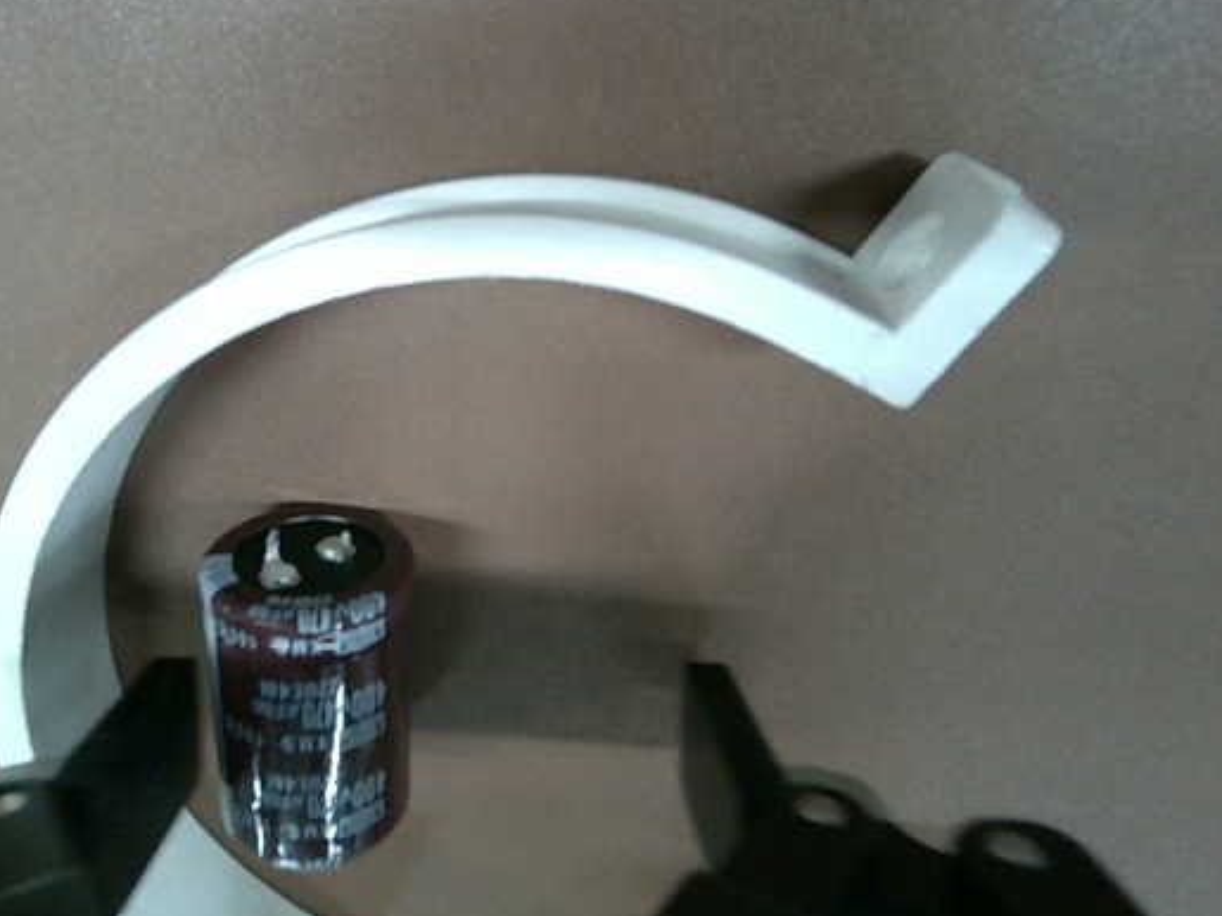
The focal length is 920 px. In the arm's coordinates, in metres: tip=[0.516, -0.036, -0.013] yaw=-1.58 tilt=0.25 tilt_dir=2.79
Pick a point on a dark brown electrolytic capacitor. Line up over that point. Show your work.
Dark brown electrolytic capacitor: pixel (312, 684)
Spot straight below the gripper: (438, 720)
Gap right in the image ~ -0.010 m
Gap up in the image ~ 0.033 m
Image right, in the arm's axes = (cos(yaw), sin(yaw)) = (cos(-1.58), sin(-1.58)) = (-0.009, -1.000)
Image up, in the arm's axes = (-sin(yaw), cos(yaw)) = (1.000, -0.009)
Move = gap right * image right + gap up * image up = -0.010 * (-0.009, -1.000) + 0.033 * (1.000, -0.009) = (0.033, 0.010) m
Target = tip + move = (0.516, -0.036) + (0.033, 0.010) = (0.549, -0.026) m
Length of the move = sqrt(0.033**2 + 0.010**2) = 0.034 m
Lined up before moving (within 0.02 m)? 0.034 >= 0.02, so no
